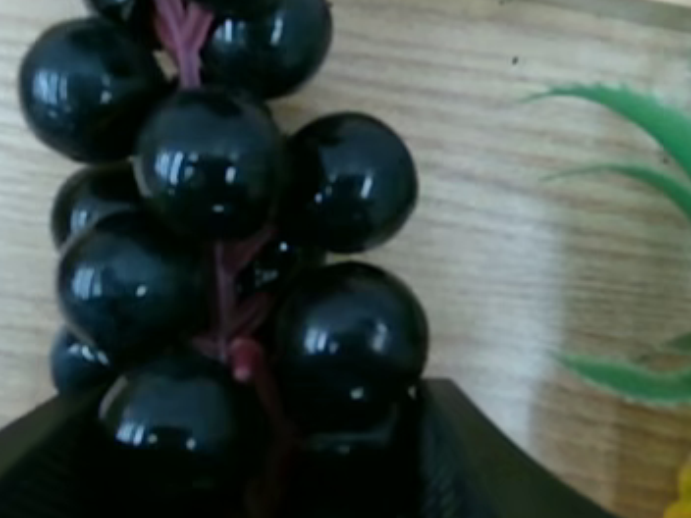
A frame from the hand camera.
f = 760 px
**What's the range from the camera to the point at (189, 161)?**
10.2 centimetres.

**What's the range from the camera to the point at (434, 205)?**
14.2 centimetres.

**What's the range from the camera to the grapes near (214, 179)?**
10.3 centimetres.

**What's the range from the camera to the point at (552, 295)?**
14.6 centimetres.

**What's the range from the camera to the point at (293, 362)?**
11.2 centimetres.

